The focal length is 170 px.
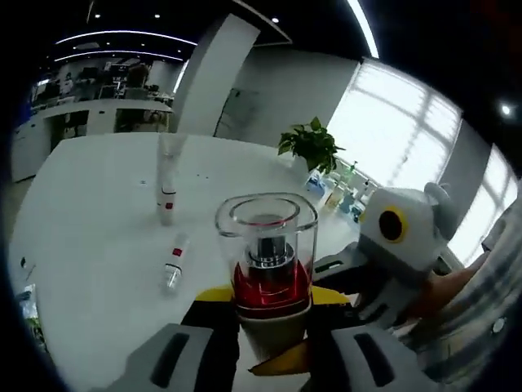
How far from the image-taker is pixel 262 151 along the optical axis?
4.004ft

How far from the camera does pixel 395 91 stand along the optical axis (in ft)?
4.833

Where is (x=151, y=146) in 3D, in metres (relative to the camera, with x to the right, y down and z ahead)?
(-0.521, -0.268, 0.607)

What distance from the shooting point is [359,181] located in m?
2.034

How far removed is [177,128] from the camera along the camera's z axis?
2199 millimetres

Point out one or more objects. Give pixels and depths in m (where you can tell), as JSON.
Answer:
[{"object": "small bottle", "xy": [173, 265], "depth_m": 0.231}, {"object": "white table", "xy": [90, 245]}, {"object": "white tube", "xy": [167, 183], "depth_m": 0.285}, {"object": "pump bottle", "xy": [269, 269], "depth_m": 0.070}, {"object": "potted plant", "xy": [310, 147], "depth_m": 0.922}]

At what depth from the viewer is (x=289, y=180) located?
914 millimetres

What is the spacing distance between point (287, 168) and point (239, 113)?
8.478 feet

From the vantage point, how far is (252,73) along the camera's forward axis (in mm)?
2695

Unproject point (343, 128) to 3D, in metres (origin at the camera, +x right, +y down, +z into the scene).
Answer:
(1.035, -1.087, 2.070)

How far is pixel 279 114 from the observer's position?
2.573 m

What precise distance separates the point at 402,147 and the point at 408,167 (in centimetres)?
27.3

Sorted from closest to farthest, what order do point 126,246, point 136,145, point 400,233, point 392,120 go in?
point 400,233
point 126,246
point 136,145
point 392,120

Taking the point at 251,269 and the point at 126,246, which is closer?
the point at 251,269

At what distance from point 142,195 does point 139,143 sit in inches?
16.74

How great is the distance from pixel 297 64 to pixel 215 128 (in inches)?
72.73

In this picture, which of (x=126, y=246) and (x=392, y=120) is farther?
(x=392, y=120)

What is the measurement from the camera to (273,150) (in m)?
1.479
